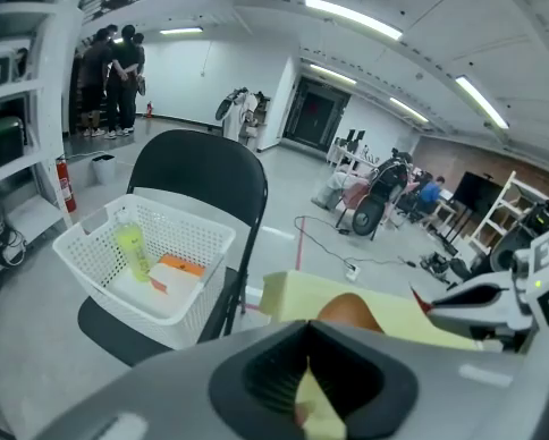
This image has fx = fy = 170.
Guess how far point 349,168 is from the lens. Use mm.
approximately 2982 mm
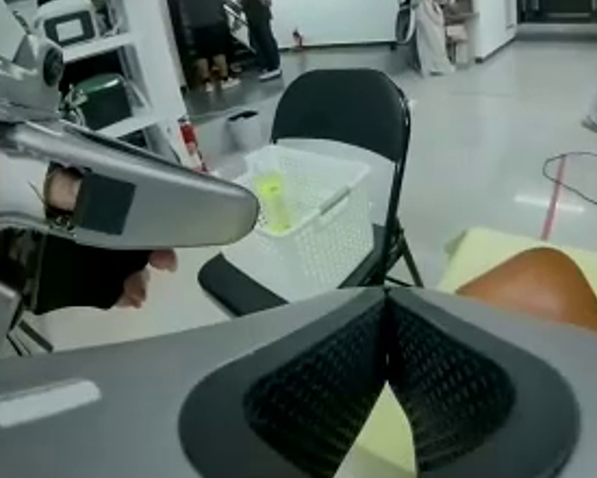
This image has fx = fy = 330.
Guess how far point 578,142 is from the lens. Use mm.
approximately 1467 mm
